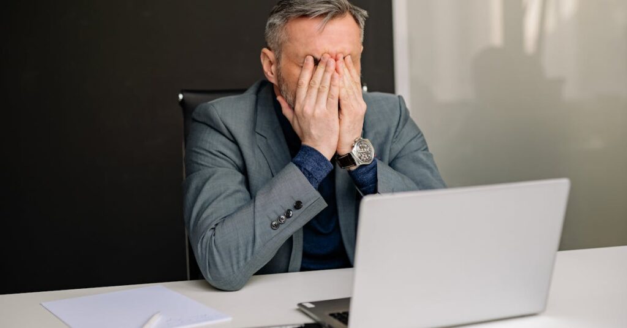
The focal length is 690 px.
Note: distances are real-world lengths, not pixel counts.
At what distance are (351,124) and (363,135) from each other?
0.16m

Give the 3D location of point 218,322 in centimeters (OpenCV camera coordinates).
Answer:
(-15, 26, 112)

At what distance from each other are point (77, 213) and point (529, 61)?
2.12 metres

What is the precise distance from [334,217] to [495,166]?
1726 millimetres

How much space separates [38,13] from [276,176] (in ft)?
5.82

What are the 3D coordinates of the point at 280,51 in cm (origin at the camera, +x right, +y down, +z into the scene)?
(-9, -30, 184)

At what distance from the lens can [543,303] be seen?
109 centimetres

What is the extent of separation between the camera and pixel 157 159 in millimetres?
2943

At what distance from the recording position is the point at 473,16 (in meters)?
3.27

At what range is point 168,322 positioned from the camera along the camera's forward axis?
111 centimetres

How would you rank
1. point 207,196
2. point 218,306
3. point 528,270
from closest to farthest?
point 528,270, point 218,306, point 207,196

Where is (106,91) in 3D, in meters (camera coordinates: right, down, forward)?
(-0.86, -0.30, 2.88)

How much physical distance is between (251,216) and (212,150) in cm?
32

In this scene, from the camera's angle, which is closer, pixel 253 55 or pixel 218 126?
pixel 218 126

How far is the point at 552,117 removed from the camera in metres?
3.21

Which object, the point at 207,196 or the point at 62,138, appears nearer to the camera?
the point at 207,196

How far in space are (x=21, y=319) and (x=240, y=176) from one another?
630mm

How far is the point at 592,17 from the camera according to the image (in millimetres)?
3123

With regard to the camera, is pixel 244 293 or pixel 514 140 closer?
pixel 244 293

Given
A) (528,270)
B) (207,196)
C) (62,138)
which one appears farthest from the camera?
(62,138)

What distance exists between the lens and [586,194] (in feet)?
10.4

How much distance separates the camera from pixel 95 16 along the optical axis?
2.86m

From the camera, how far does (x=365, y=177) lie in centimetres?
167
